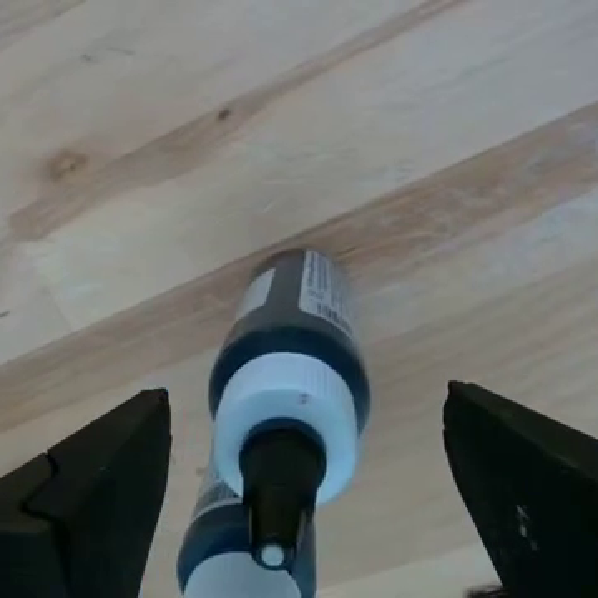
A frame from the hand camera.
Q1. how far is the loose food coloring bottle near column 286, row 399 away from the gripper tips
Use cm. Return JSON.
A1. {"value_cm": 0.7}

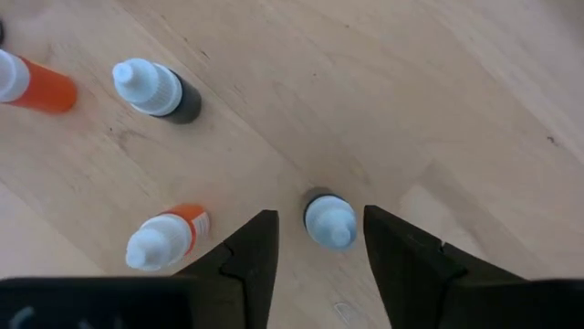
Q2. how far is the whitish cap away from the gripper tips
Use cm. Return JSON.
A2. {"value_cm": 1.8}

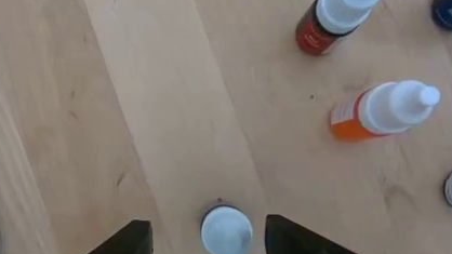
Q3. how far is the white-capped food coloring bottle away from the gripper tips
Use cm. Return JSON.
A3. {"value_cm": 0.8}

